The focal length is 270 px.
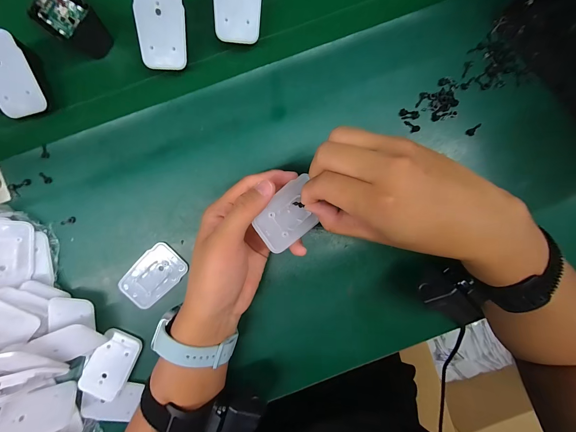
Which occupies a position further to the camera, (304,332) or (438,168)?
(304,332)

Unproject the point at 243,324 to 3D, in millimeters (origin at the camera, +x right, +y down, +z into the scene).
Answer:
(-49, 119, 296)

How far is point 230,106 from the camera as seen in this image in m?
0.278

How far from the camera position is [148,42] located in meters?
0.257

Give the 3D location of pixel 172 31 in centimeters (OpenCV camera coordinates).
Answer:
(-10.9, -17.4, 25.4)

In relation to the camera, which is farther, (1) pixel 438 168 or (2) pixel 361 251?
(2) pixel 361 251

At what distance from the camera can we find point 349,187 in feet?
0.573

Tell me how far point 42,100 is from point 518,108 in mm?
495

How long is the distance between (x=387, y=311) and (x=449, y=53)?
0.946 feet

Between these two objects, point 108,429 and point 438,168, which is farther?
point 108,429

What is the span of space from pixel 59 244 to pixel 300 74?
0.306 meters

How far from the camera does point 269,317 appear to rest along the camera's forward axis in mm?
301

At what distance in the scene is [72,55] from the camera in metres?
0.279

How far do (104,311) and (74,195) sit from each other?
127 millimetres

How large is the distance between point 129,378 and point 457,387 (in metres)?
0.880

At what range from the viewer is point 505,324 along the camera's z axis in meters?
0.277

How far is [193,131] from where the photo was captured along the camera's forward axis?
281mm

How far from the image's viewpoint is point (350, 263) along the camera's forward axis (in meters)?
0.298

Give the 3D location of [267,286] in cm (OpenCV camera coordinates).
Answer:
(-2.3, 7.8, 29.6)

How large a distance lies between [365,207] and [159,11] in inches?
10.26

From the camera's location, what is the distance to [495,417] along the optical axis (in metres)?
0.697
